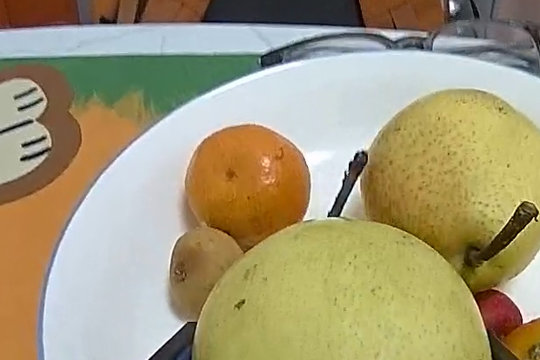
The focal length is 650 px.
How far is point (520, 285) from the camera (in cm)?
20.9
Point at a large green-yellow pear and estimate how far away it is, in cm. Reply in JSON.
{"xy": [339, 350], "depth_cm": 10.0}
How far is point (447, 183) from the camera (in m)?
0.170
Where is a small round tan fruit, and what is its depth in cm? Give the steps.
Location: (203, 252)
Opposite edges: (170, 302), (221, 231)
Size in the image = sqrt((221 - 170)**2 + (302 - 231)**2) = 87 px
Real size ~ 2.8 cm
Distance from the camera = focal length * real size / size in the image = 650 * 2.8 / 87 = 20.9 cm
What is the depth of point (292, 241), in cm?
11.8
